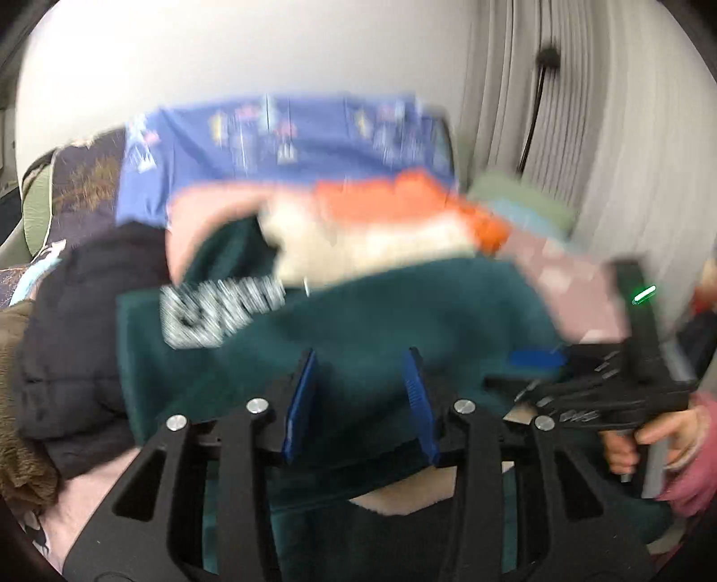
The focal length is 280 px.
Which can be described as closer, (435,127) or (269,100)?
(269,100)

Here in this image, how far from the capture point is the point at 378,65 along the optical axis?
105.0 centimetres

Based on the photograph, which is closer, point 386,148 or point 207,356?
point 207,356

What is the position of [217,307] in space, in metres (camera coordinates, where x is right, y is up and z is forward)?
(-0.095, -0.013, 0.164)

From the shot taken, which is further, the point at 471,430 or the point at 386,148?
the point at 386,148

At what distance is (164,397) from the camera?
0.433 feet

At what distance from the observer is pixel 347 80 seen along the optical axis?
40.97 inches

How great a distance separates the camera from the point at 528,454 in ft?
0.20

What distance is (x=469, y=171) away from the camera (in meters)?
1.35

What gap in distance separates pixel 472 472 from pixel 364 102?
1278 millimetres

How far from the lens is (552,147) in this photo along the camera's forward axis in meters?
0.92

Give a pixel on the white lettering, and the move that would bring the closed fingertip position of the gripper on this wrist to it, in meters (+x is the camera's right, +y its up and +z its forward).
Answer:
[220,314], offset (-0.092, 0.018, 0.032)

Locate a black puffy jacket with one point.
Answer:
(76, 323)

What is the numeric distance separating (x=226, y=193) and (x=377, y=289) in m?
0.24

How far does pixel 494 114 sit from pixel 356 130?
0.81 meters

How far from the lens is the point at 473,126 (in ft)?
4.33

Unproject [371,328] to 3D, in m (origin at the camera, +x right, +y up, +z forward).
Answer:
(0.006, -0.024, 0.161)

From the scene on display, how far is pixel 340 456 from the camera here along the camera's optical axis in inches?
5.01

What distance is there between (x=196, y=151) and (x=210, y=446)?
1094 mm
